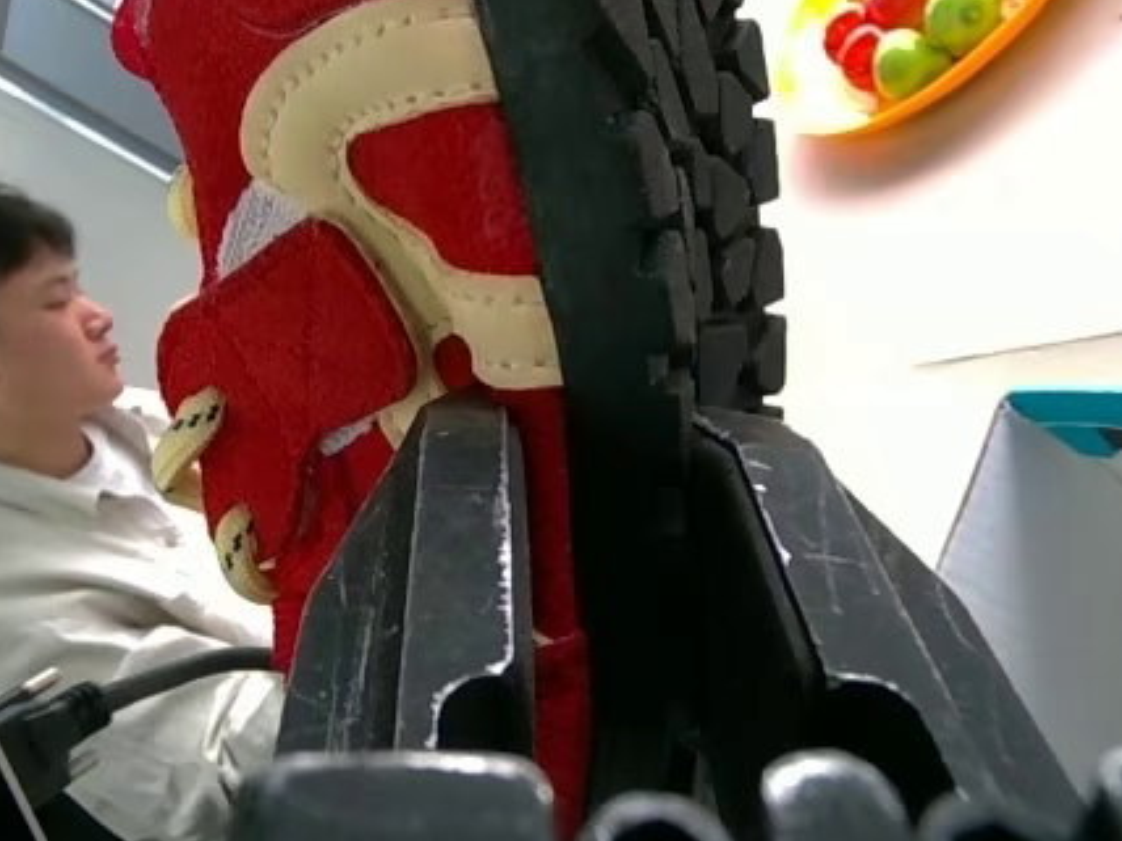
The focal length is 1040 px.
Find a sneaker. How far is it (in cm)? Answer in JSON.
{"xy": [436, 32], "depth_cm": 8.3}
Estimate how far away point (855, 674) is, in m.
0.062
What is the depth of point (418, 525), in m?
0.072
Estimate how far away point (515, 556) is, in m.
0.068
